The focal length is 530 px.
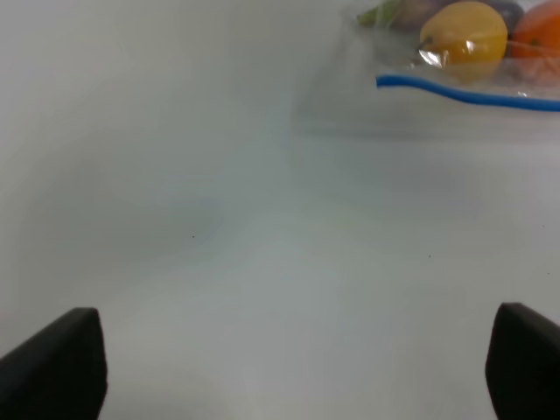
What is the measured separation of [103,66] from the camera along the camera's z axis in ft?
1.795

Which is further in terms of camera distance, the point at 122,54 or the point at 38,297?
the point at 122,54

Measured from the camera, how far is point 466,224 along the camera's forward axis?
0.446 meters

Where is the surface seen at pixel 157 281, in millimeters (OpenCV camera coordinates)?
(-94, 57, 411)

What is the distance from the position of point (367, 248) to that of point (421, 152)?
123mm

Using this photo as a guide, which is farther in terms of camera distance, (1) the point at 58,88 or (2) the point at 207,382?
(1) the point at 58,88

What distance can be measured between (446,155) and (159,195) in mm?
263

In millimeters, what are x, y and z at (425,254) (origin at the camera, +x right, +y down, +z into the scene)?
(117, 38, 427)

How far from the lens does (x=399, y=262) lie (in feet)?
1.382

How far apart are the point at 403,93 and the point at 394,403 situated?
316 mm

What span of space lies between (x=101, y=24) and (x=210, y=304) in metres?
0.355

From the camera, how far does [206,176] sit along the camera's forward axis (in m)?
0.477

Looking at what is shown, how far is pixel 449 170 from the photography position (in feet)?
1.586

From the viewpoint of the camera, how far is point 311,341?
1.246 ft

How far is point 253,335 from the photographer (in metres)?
0.383

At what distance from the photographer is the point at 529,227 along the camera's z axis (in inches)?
17.50

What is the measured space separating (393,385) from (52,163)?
0.344 meters

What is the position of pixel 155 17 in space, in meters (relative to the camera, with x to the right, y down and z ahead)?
(-0.136, -0.208, 0.591)

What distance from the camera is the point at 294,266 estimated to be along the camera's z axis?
0.419 m

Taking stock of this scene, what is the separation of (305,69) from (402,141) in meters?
0.132

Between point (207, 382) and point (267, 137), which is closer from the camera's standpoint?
point (207, 382)
